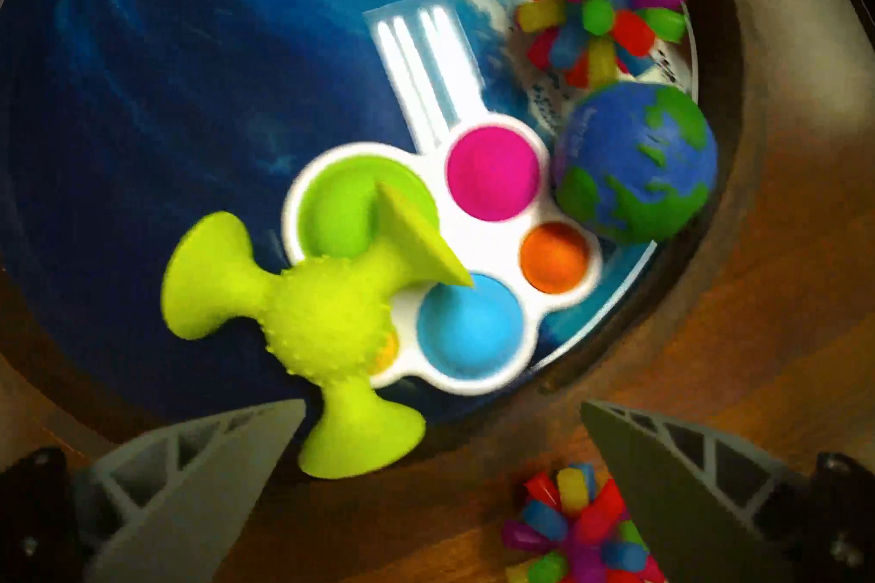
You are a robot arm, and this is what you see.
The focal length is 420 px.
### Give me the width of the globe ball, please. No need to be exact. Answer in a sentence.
The physical width of the globe ball comes out to 6cm.

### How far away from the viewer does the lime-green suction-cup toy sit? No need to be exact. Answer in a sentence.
The camera sees the lime-green suction-cup toy at a depth of 14cm.

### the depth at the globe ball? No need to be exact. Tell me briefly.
From the lens, the globe ball is about 14cm away.

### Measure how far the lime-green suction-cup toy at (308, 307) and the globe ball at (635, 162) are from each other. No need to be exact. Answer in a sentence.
As the crow flies, the lime-green suction-cup toy to the globe ball is 12cm.

